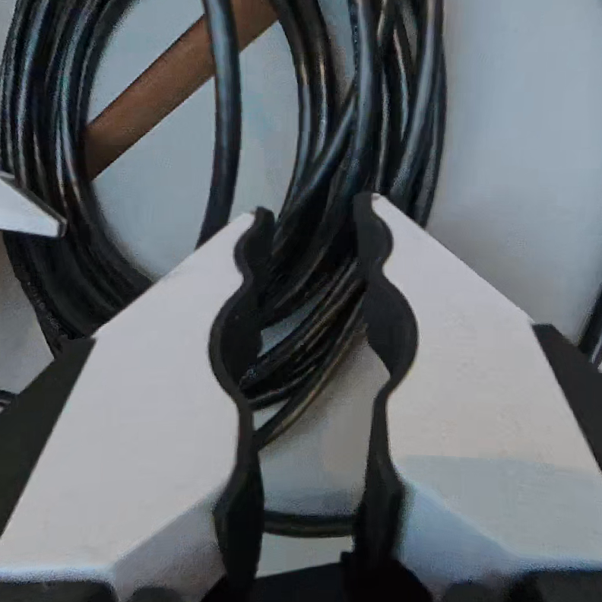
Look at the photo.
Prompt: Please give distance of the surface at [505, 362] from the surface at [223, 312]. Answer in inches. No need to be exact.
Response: I'd say 2in.

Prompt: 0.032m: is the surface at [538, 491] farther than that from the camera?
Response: Yep

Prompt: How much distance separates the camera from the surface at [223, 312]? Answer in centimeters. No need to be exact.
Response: I'd say 10cm.

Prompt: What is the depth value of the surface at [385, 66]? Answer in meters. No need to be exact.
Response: Around 0.15m.

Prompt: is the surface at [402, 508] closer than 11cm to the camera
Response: Yep

